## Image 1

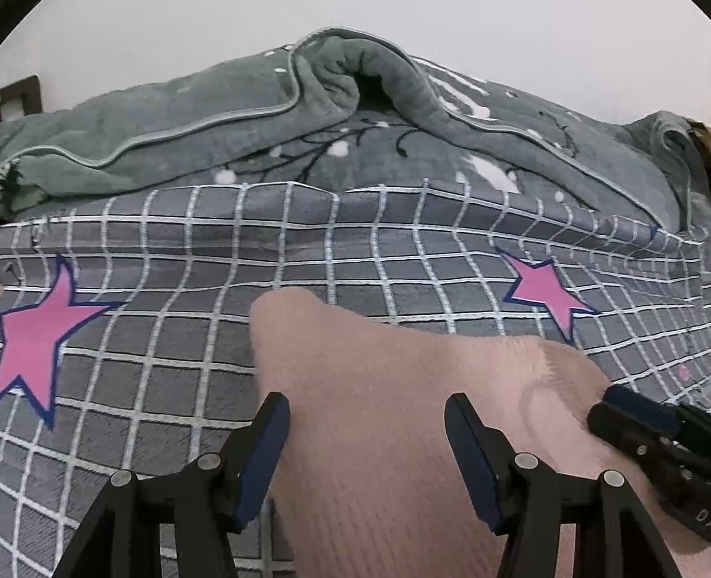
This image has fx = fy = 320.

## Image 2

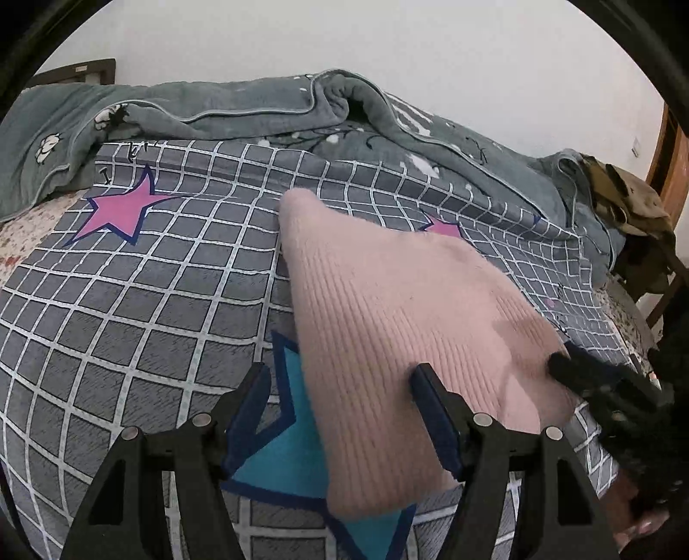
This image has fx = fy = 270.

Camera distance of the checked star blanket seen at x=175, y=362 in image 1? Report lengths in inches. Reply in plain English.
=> The checked star blanket seen at x=175, y=362 in image 1 lies at roughly 7.0 inches from the camera.
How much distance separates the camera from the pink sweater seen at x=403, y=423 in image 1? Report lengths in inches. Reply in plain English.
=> The pink sweater seen at x=403, y=423 in image 1 sits 4.9 inches from the camera.
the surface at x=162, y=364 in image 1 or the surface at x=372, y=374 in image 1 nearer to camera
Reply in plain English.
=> Checking the surface at x=162, y=364 in image 1 against the surface at x=372, y=374 in image 1, the one with less depth is the surface at x=372, y=374 in image 1.
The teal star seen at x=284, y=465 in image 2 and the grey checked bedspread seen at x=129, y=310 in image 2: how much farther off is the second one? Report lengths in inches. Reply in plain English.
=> The depth offset of the grey checked bedspread seen at x=129, y=310 in image 2 relative to the teal star seen at x=284, y=465 in image 2 is 1.5 inches.
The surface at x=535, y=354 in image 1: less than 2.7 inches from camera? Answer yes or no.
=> no
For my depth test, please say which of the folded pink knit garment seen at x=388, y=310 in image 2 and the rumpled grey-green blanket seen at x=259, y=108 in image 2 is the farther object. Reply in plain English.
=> Of the pair the folded pink knit garment seen at x=388, y=310 in image 2 and the rumpled grey-green blanket seen at x=259, y=108 in image 2, the one farther out is the rumpled grey-green blanket.
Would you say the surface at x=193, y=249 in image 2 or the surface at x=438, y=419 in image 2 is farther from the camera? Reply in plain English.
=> Of the surface at x=193, y=249 in image 2 and the surface at x=438, y=419 in image 2, the camera is farther from the surface at x=193, y=249 in image 2.
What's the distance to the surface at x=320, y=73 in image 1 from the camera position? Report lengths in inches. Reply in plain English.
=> The surface at x=320, y=73 in image 1 lies at roughly 10.4 inches from the camera.
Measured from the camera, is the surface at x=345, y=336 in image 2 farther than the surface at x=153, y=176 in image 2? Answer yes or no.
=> no
